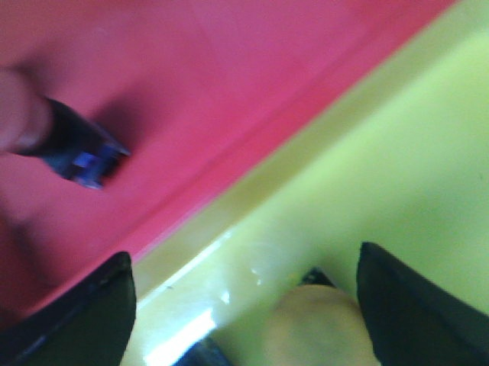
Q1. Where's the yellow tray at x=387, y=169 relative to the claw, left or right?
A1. right

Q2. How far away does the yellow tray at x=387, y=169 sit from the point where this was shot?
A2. 20.4 cm

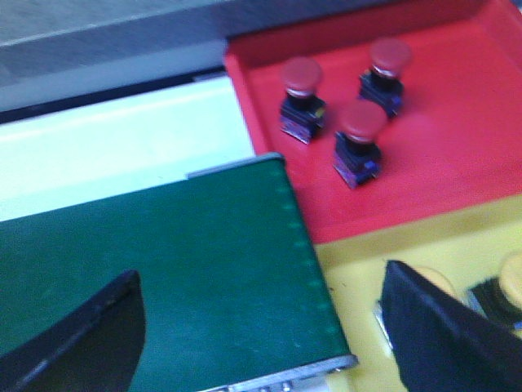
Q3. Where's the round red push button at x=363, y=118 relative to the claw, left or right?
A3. right

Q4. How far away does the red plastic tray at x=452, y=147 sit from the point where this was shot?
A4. 39.2 cm

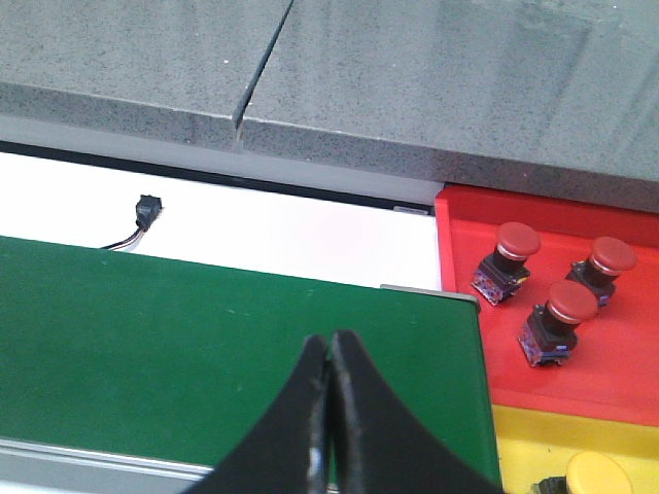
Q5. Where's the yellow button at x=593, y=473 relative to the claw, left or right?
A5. right

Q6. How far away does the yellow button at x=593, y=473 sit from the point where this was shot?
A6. 29.8 cm

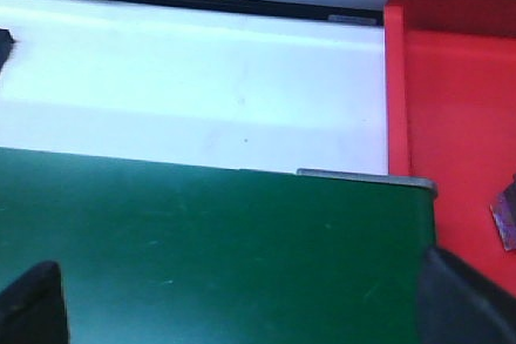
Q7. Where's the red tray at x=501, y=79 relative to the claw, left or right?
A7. right

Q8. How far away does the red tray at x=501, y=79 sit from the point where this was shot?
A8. 44.0 cm

